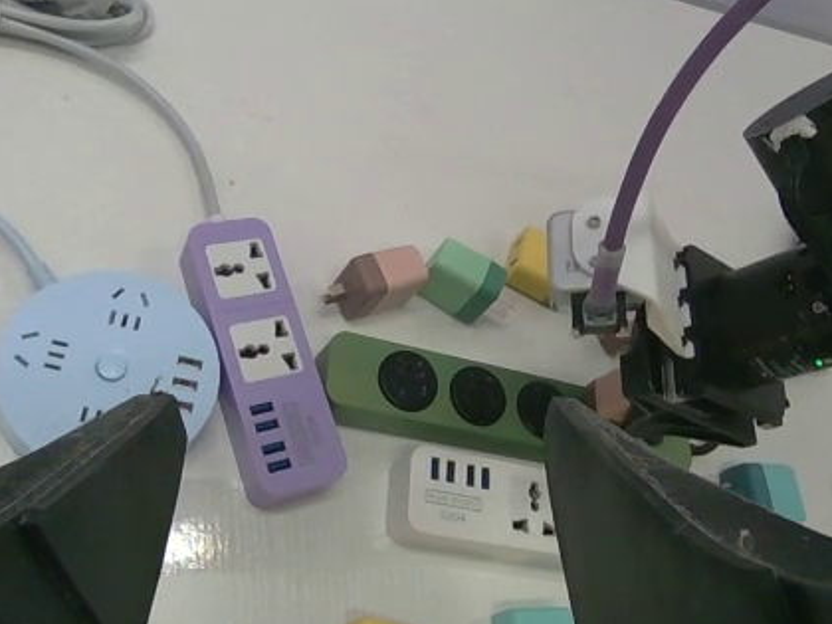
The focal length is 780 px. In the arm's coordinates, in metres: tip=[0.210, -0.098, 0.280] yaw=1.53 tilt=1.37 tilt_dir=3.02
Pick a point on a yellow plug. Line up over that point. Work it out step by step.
Yellow plug: pixel (525, 260)
Spot straight below the gripper: (176, 584)
Gap right in the picture ≈ 0.198 m
Gap up in the picture ≈ 0.217 m
Picture right, in the arm's axes = (cos(yaw), sin(yaw)) = (cos(1.53), sin(1.53)) = (0.041, 0.999)
Picture up, in the arm's axes = (-sin(yaw), cos(yaw)) = (-0.999, 0.041)
Move = gap right × picture right + gap up × picture up = 0.198 × (0.041, 0.999) + 0.217 × (-0.999, 0.041) = (-0.209, 0.207) m
New position = tip + move = (0.210, -0.098) + (-0.209, 0.207) = (0.001, 0.109) m
Length of the move = √((-0.209)² + 0.207²) = 0.294 m
Already lined up (within 0.02 m)? 0.294 ≥ 0.02, so no
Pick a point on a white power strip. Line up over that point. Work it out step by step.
White power strip: pixel (454, 502)
Spot straight below the gripper: (176, 584)
Gap right in the picture ≈ 0.139 m
Gap up in the picture ≈ 0.048 m
Picture right, in the arm's axes = (cos(yaw), sin(yaw)) = (cos(1.53), sin(1.53)) = (0.041, 0.999)
Picture up, in the arm's axes = (-sin(yaw), cos(yaw)) = (-0.999, 0.041)
Move = gap right × picture right + gap up × picture up = 0.139 × (0.041, 0.999) + 0.048 × (-0.999, 0.041) = (-0.042, 0.141) m
New position = tip + move = (0.210, -0.098) + (-0.042, 0.141) = (0.168, 0.043) m
Length of the move = √((-0.042)² + 0.141²) = 0.147 m
Already lined up (within 0.02 m)? 0.147 ≥ 0.02, so no
